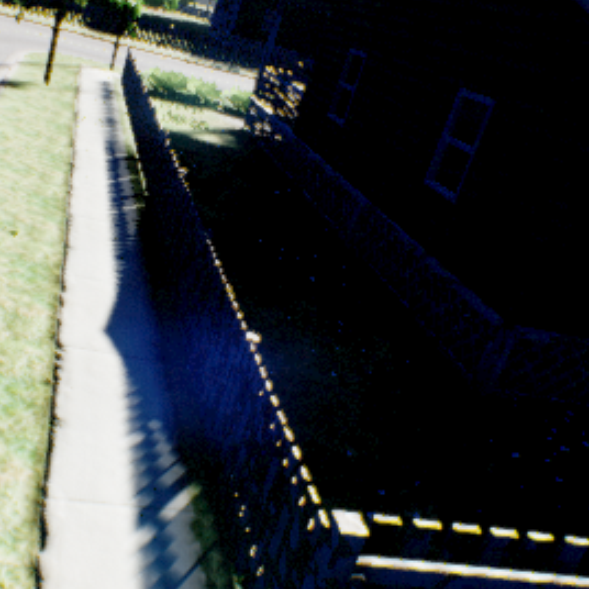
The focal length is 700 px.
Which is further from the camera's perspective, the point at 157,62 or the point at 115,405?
the point at 157,62

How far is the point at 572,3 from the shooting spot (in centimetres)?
910

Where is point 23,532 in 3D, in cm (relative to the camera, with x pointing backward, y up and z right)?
(-496, -166, -195)

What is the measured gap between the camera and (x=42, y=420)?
6.08 m

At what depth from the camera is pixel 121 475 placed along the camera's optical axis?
5.85 m

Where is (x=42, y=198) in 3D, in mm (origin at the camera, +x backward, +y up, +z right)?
(-10894, 1583, -4149)

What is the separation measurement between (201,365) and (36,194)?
5435mm

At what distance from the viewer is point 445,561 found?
13.9 ft

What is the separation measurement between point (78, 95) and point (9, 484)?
16198 mm

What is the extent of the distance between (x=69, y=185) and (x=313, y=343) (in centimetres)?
545

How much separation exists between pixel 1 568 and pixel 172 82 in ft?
68.4

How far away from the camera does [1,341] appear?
693 cm

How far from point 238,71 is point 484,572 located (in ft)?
119

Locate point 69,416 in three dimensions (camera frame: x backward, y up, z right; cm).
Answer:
(-628, -108, -208)

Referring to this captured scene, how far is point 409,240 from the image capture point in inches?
459

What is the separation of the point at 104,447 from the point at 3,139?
30.5 feet

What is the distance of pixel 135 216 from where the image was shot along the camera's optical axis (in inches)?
454

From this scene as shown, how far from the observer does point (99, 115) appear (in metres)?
17.7

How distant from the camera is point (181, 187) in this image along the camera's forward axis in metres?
9.96
